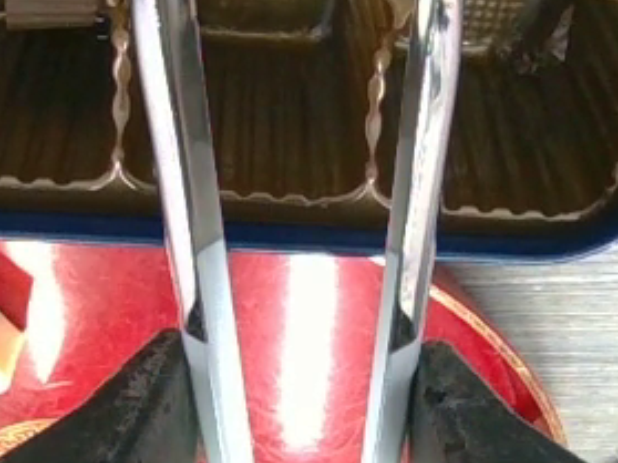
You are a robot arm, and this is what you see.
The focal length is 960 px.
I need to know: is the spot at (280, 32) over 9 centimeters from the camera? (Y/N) Y
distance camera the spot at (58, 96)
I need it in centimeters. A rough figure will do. ~18 centimeters
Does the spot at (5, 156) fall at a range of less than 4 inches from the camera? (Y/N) N
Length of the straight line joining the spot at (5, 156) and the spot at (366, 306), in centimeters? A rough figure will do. ~11 centimeters
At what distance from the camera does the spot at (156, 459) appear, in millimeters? ~107 millimeters
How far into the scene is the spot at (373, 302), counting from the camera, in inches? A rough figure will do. ~10 inches
